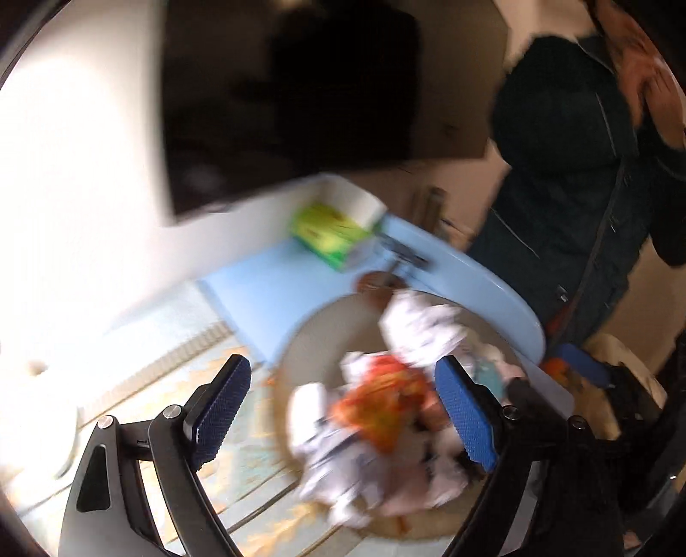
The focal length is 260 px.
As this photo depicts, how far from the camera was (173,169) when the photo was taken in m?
0.179

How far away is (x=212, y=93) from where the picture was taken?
6.29 inches

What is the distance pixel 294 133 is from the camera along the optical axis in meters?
0.245

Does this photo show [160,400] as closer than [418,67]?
Yes

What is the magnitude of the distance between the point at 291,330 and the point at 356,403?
0.628 feet

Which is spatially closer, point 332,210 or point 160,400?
point 160,400

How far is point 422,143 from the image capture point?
42.3 cm

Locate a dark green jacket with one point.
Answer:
[579, 193]

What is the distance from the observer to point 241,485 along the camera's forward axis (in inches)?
7.36

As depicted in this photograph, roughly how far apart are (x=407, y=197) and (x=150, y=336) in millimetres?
705

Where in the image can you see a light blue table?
(471,274)

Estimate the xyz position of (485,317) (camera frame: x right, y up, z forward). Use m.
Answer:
(0.234, -0.051, 0.374)

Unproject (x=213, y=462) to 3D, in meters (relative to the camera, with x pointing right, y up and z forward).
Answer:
(-0.126, -0.178, 0.199)

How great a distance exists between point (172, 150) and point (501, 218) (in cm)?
52.2

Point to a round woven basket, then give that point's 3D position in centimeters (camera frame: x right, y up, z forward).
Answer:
(299, 339), at (-3.8, -5.1, 24.9)

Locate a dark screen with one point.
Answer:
[299,107]

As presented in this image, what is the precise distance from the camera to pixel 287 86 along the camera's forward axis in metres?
0.201

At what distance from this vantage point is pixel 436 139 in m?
0.450

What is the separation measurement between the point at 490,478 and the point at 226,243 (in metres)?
0.422

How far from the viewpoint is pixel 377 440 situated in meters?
0.147

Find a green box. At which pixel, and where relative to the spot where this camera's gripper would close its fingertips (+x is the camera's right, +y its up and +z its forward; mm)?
(329, 232), offset (-16, 122, 292)

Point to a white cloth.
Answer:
(420, 326)

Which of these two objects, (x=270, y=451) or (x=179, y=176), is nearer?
(x=179, y=176)
